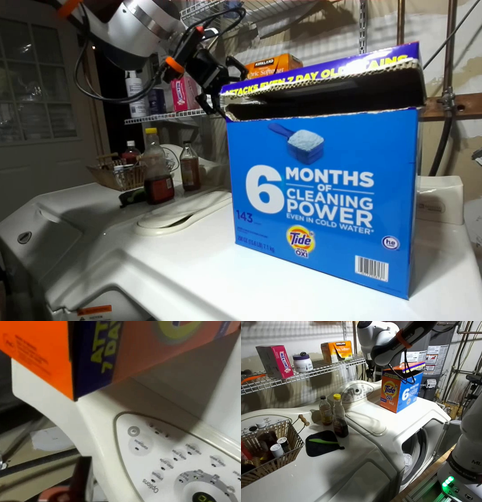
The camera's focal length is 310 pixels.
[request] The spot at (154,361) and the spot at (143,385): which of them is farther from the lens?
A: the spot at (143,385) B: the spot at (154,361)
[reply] A: the spot at (143,385)
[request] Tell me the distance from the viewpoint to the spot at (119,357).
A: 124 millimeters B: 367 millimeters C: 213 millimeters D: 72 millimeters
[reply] C: 213 millimeters
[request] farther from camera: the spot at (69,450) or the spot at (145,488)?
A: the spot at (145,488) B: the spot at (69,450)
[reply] B: the spot at (69,450)
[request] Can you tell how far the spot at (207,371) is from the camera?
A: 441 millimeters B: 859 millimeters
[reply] A: 441 millimeters
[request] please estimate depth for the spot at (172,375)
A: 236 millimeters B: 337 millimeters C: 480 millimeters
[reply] C: 480 millimeters
